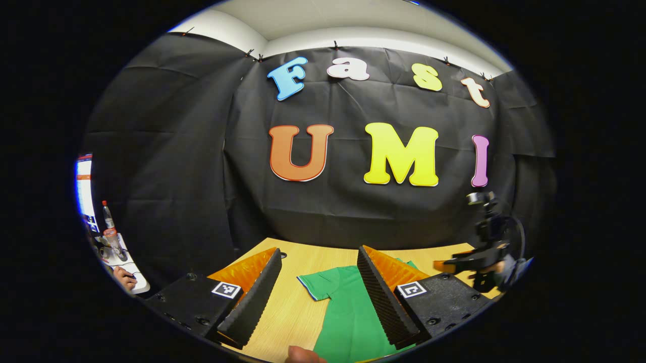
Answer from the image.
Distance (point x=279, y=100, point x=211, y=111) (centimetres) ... 37.4
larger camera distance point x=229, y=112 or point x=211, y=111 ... point x=229, y=112
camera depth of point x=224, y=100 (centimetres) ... 65.6
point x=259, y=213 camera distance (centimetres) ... 74.2
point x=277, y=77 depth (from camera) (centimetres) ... 73.6
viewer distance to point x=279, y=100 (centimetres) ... 73.3
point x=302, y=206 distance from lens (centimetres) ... 70.3
